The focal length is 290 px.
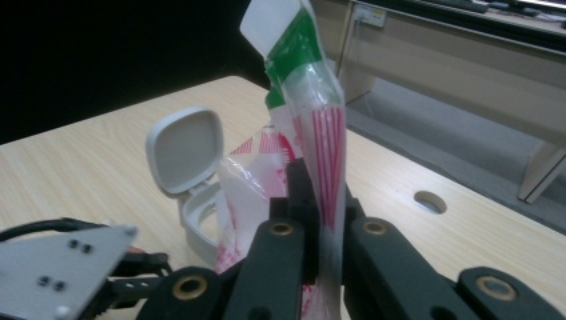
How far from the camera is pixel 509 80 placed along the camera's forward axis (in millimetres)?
1362

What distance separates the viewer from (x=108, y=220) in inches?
14.35

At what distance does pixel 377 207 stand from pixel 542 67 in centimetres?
138.2

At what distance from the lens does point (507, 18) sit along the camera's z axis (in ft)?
4.372

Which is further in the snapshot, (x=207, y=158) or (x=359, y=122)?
(x=359, y=122)

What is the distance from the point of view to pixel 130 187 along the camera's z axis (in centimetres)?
41.1

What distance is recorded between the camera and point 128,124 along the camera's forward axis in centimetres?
53.0

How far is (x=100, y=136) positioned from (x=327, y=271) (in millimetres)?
533

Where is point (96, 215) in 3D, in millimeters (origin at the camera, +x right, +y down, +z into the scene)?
(-238, 71, 370)

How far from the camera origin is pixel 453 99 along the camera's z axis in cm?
156.3

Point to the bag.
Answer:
(321, 146)

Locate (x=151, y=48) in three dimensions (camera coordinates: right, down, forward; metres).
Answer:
(-0.421, -0.359, 0.928)

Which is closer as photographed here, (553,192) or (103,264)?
(103,264)

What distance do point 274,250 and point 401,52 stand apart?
1810mm

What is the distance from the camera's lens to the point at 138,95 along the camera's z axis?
37.89 inches

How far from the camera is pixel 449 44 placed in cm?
145.7

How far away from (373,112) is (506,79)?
0.856m

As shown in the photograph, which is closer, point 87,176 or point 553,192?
point 87,176
